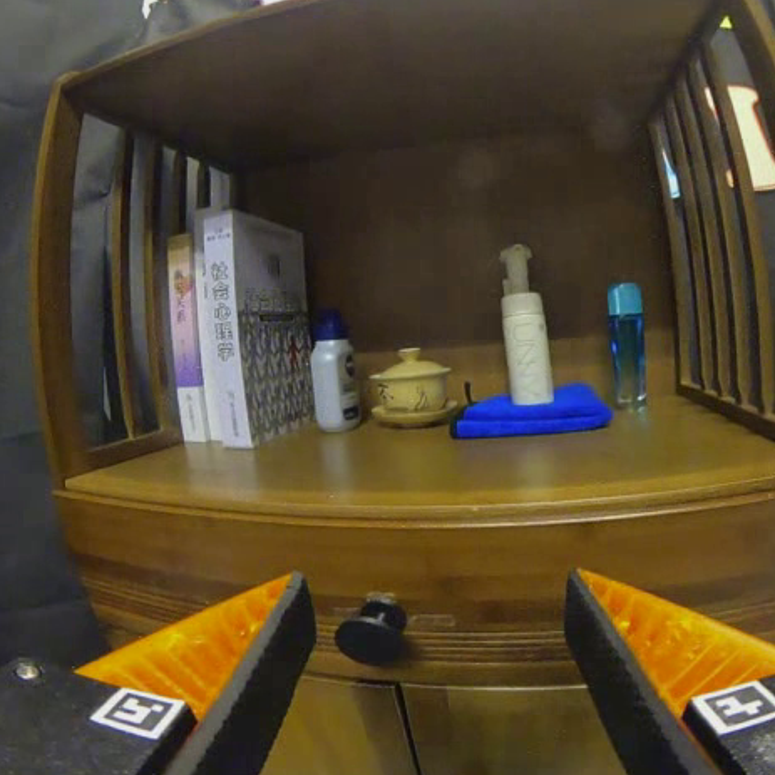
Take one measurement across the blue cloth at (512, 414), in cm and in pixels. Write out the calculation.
Real span ≈ 13.0 cm
Edges: (456, 422), (604, 403)
Span in pixels = √((604 - 456)² + (422 - 403)²) = 149 px
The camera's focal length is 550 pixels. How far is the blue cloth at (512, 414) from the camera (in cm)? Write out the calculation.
Distance = focal length · real span / span in pixels = 550 · 13.0 / 149 = 48.0 cm
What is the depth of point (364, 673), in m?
0.290
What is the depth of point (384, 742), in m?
0.286
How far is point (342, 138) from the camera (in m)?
0.593
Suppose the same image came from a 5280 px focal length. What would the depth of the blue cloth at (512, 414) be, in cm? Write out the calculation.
Distance = focal length · real span / span in pixels = 5280 · 13.0 / 149 = 460.7 cm
